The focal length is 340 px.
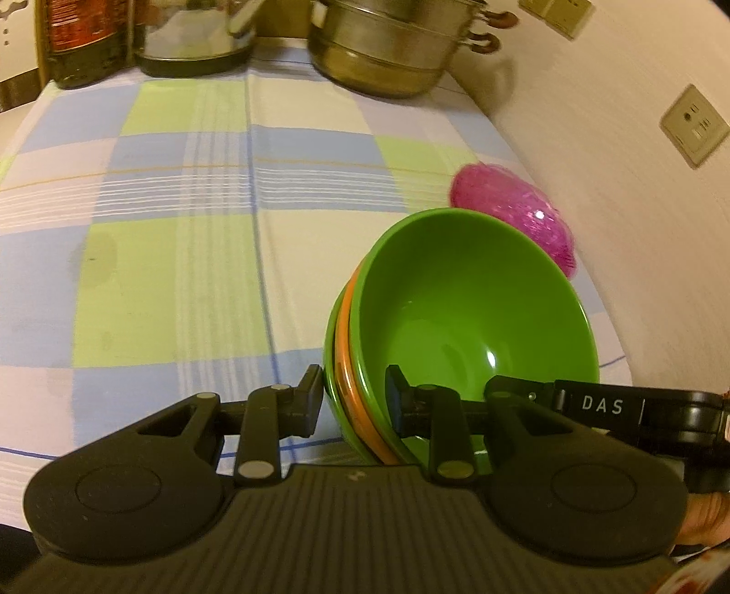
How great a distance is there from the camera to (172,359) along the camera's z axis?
239mm

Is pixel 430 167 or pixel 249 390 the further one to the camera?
pixel 430 167

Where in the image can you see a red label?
(82,41)

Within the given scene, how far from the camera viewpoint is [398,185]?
0.407 m

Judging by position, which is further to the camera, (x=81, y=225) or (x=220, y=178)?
(x=220, y=178)

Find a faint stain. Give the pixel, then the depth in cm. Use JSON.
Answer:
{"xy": [98, 260], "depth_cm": 25.3}

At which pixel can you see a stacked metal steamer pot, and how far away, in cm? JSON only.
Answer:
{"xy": [388, 50], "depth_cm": 42.1}

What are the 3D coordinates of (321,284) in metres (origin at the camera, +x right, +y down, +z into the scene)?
(-0.031, -0.004, 0.310)

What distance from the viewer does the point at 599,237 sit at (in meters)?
0.427

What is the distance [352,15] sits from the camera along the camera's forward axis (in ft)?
1.257

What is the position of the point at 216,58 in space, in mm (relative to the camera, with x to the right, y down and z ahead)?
(-221, -365, 416)

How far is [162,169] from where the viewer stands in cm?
32.4

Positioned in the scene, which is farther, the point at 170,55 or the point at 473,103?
the point at 473,103

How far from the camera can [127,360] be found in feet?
0.738

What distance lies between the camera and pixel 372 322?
0.602ft

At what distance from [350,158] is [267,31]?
426mm

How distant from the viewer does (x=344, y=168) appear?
0.395 meters

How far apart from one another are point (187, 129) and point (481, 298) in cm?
39.6

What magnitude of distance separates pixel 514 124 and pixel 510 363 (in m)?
0.547

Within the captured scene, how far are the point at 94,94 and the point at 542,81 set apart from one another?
0.765m
